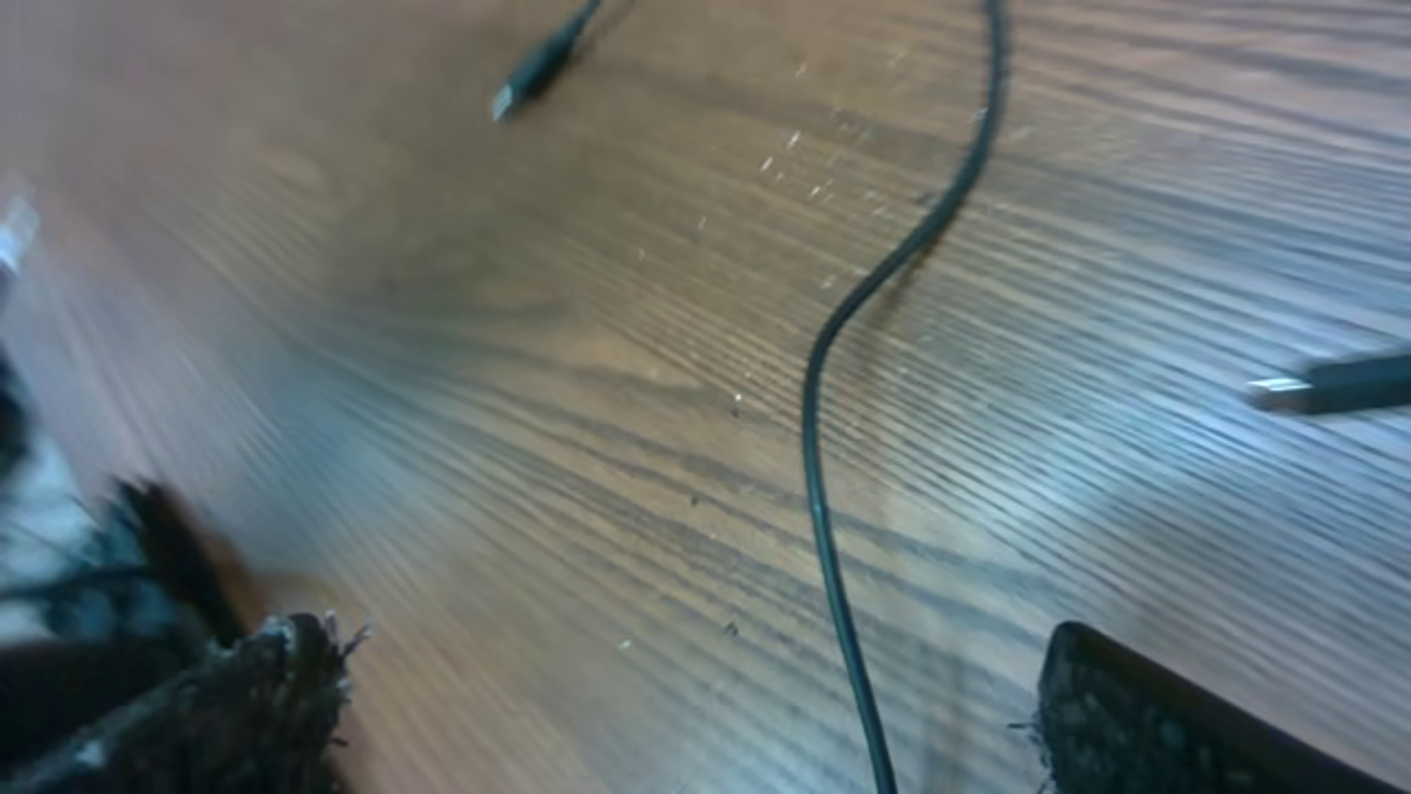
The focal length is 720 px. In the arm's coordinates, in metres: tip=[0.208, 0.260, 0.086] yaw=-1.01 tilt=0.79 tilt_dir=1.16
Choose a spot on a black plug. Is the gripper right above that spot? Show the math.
Black plug: pixel (545, 62)
Spot straight below the gripper: (897, 602)
Gap right in the picture ≈ -0.124 m
Gap up in the picture ≈ 0.195 m
Picture right, in the arm's axes = (cos(yaw), sin(yaw)) = (cos(-1.01), sin(-1.01)) = (0.532, -0.847)
Picture up, in the arm's axes = (-sin(yaw), cos(yaw)) = (0.847, 0.532)
Move = gap right × picture right + gap up × picture up = -0.124 × (0.532, -0.847) + 0.195 × (0.847, 0.532) = (0.099, 0.209) m
Target = tip + move = (0.208, 0.260) + (0.099, 0.209) = (0.307, 0.469) m
Distance to move = √(0.099² + 0.209²) = 0.231 m
Lined up (within 0.02 m)? 0.231 ≥ 0.02, so no
